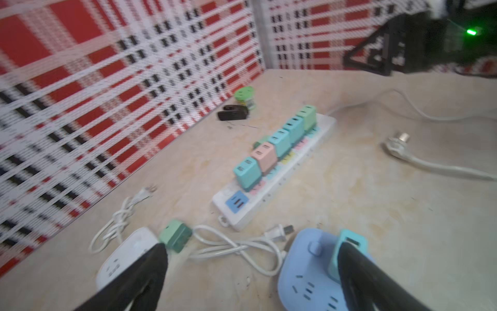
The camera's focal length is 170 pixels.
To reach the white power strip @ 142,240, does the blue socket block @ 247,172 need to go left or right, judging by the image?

left

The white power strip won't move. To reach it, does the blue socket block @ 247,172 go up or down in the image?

down

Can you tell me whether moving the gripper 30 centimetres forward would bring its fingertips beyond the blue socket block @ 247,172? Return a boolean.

true

